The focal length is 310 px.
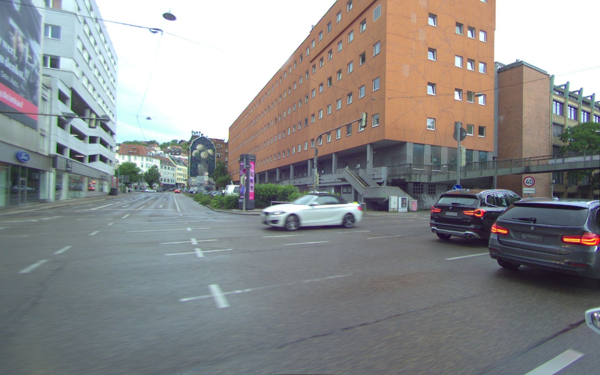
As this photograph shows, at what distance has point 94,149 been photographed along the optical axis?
48.1 m

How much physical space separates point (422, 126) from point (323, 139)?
15.1m

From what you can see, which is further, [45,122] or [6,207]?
[45,122]

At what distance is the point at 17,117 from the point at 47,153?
7523 mm

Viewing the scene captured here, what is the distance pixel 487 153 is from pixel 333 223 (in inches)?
1396

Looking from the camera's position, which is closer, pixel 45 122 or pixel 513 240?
pixel 513 240

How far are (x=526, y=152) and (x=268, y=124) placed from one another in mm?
49657

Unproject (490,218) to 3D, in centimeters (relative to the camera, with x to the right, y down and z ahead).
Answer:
(319, 46, 520)

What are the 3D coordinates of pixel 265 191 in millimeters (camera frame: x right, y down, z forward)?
(-3535, 148, 29484)

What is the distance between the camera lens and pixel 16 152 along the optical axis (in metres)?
24.1

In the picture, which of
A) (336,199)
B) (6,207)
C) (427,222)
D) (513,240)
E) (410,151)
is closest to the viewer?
(513,240)

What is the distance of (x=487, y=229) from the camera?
524 centimetres

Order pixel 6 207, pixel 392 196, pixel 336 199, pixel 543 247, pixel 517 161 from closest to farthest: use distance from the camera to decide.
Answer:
pixel 543 247, pixel 336 199, pixel 6 207, pixel 392 196, pixel 517 161

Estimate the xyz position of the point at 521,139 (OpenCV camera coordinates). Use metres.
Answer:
(29.92, -6.54, 42.07)

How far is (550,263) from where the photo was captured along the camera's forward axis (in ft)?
14.6

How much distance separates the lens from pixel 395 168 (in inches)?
1410

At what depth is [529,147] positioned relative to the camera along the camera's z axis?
4317 centimetres

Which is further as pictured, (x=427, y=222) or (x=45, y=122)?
(x=45, y=122)

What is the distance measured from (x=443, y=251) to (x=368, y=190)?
2329cm

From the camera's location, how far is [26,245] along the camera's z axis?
755 cm

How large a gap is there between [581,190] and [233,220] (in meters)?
77.2

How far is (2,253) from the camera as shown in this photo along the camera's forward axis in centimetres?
662

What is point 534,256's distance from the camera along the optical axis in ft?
15.3
